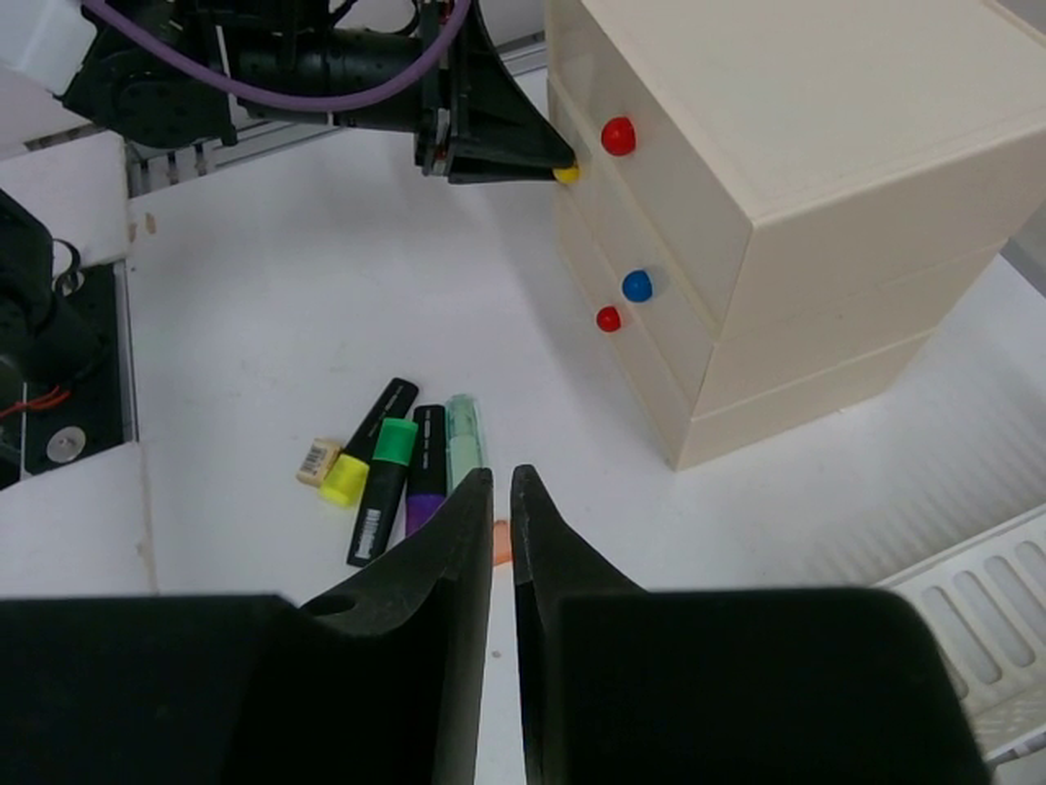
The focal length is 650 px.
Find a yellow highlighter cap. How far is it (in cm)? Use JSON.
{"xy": [344, 483], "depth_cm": 44.9}
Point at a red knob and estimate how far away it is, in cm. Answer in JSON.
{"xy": [618, 131], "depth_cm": 32.2}
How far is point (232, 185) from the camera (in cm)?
63.1
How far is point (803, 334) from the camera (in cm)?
33.2
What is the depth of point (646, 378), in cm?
44.3
